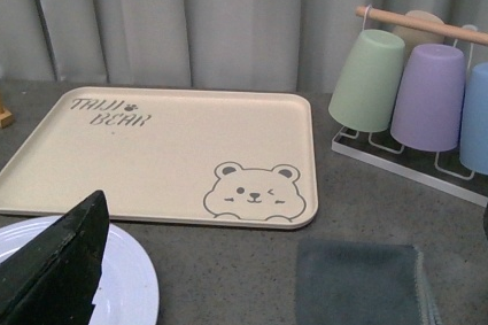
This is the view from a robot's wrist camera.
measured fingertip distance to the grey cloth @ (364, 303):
0.351 m
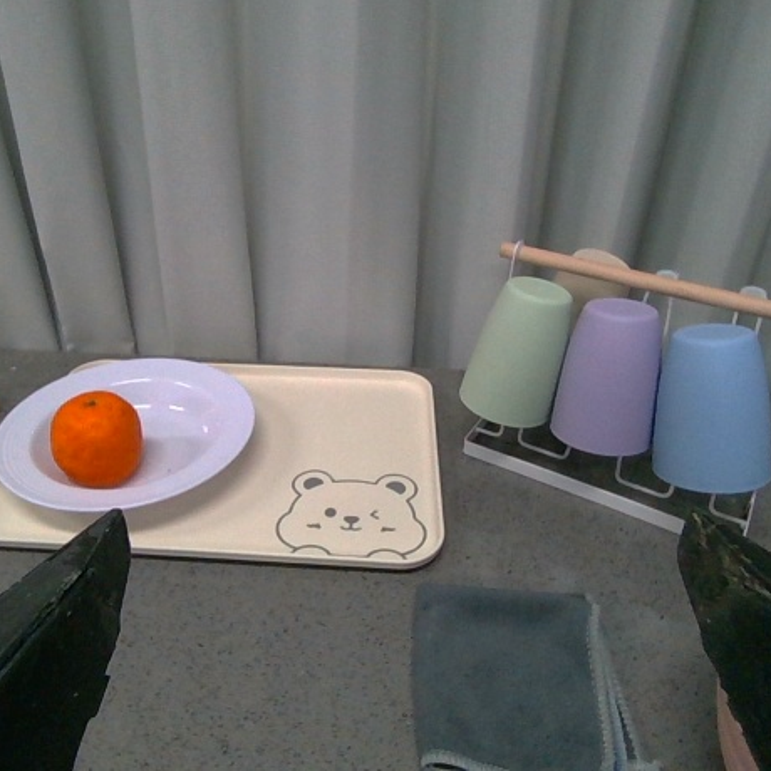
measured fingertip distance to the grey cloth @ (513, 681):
0.351 m
